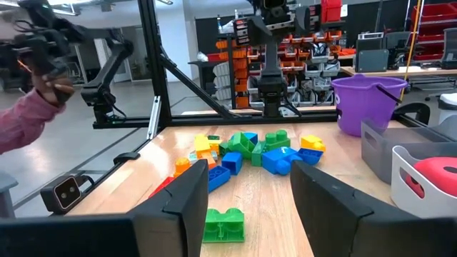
<question>Measured from the camera, is the small blue brick at pixel (219, 172) closer or farther than the green brick at pixel (224, 224)?</question>
<answer>farther</answer>
<question>If the robot picked up the grey bin at pixel (375, 139), which horizontal direction would it need to carry it to reach the green brick at pixel (224, 224)?</question>
<answer>left</answer>
<question>In terms of the image's left and right, which way does the grey bin at pixel (375, 139) go to reach the small blue brick at pixel (219, 172)?</question>
<answer>left</answer>
<question>The green brick at pixel (224, 224) is the goal: which vertical direction on screen gets the small blue brick at pixel (219, 172) there?</question>
<answer>down</answer>
<question>The green brick at pixel (224, 224) stays where it is. Does the grey bin at pixel (375, 139) need to move up or down in the image to get there?</question>
<answer>down</answer>
